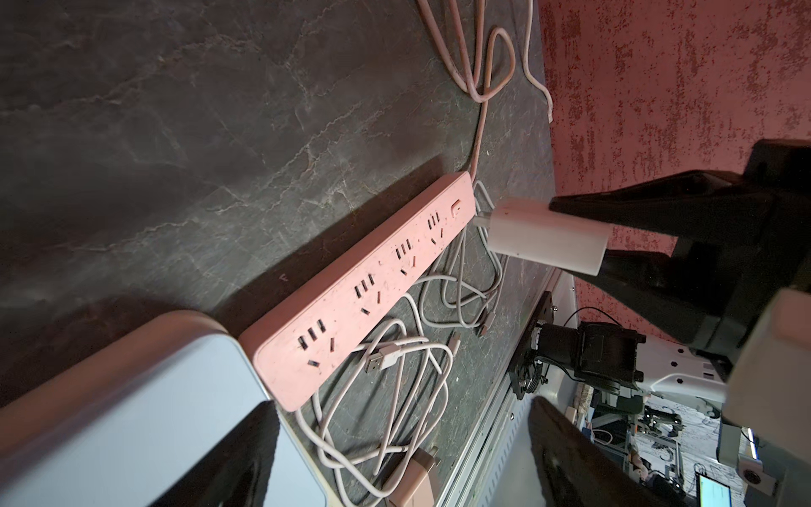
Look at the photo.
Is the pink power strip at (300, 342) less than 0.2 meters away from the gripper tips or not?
yep
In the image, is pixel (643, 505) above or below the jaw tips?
below
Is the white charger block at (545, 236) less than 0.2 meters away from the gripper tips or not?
yep
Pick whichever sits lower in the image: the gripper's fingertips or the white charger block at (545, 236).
the gripper's fingertips
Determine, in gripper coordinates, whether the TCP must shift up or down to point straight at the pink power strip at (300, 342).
down
